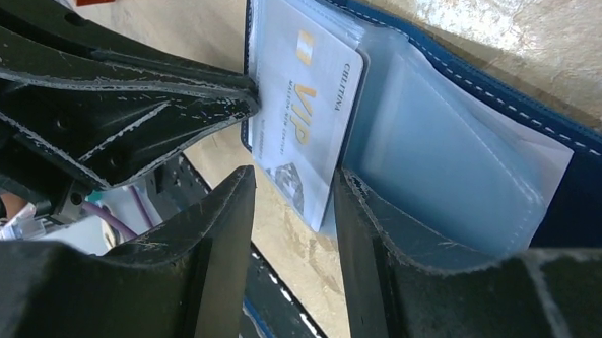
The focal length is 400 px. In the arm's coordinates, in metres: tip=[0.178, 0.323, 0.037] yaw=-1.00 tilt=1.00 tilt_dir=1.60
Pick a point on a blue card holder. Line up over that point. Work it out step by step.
Blue card holder: at (430, 161)
Where the gripper would land: (312, 167)
Gap right in the picture ≈ 0.047 m
Gap up in the picture ≈ 0.022 m
Picture right, in the arm's axes = (cos(yaw), sin(yaw)) = (cos(-1.00), sin(-1.00)) = (0.540, -0.841)
Picture up, in the arm's axes = (-sin(yaw), cos(yaw)) = (0.841, 0.540)
Move = gap right * picture right + gap up * picture up = 0.047 * (0.540, -0.841) + 0.022 * (0.841, 0.540) = (0.044, -0.028) m
Target = tip + move = (0.178, 0.323) + (0.044, -0.028) = (0.222, 0.295) m
Distance to move = sqrt(0.044^2 + (-0.028)^2) = 0.052 m
Lined up to begin with (within 0.02 m)? 0.052 >= 0.02, so no
